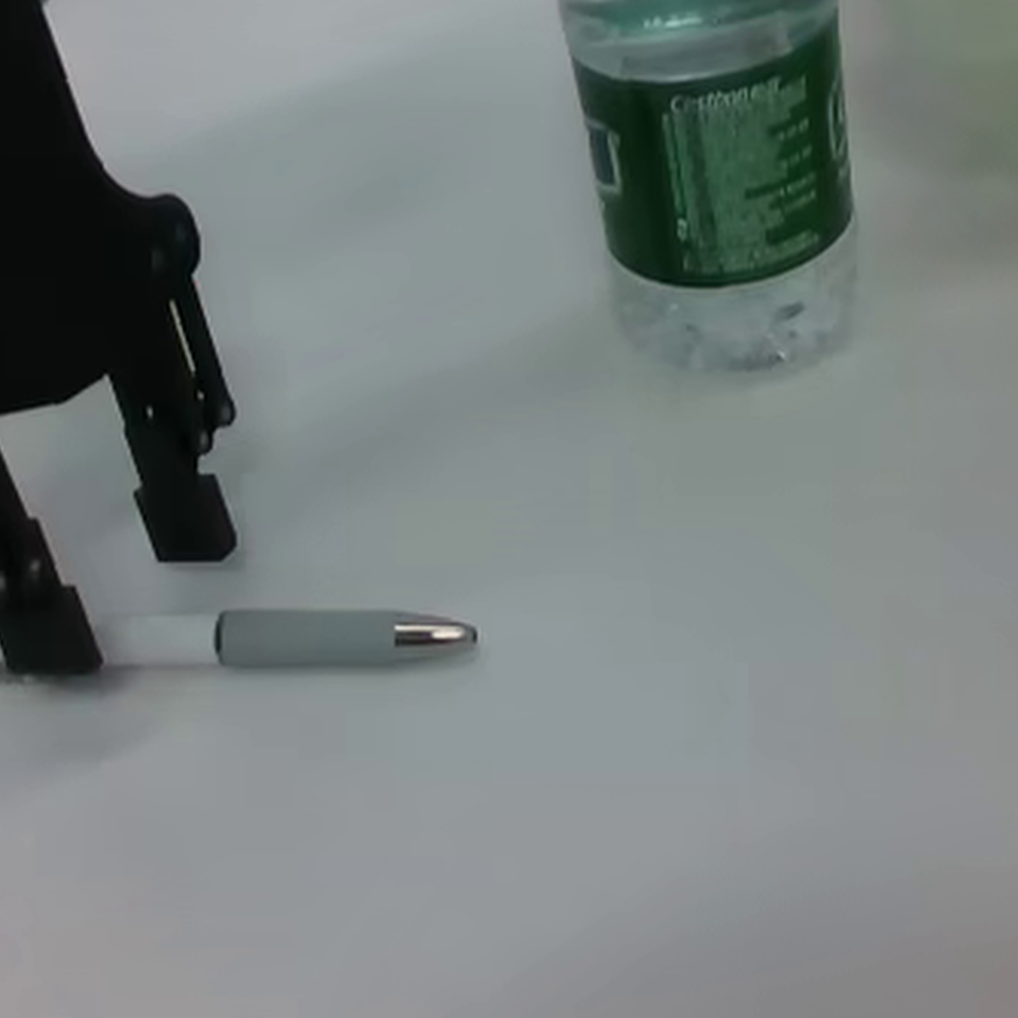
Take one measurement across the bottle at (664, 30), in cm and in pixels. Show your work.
Actual size ≈ 5.6 cm
Endpoints: (570, 38), (833, 17)
Size in the image = sqrt((833 - 570)^2 + (38 - 17)^2) = 264 px
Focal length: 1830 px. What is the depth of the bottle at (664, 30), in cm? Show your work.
Distance from the camera = focal length * actual size / size in the image = 1830 * 5.6 / 264 = 38.8 cm
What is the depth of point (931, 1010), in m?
0.300
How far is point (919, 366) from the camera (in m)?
0.429
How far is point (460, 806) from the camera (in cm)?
35.1
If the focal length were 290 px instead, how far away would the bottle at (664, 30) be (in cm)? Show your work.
Distance from the camera = focal length * actual size / size in the image = 290 * 5.6 / 264 = 6.2 cm
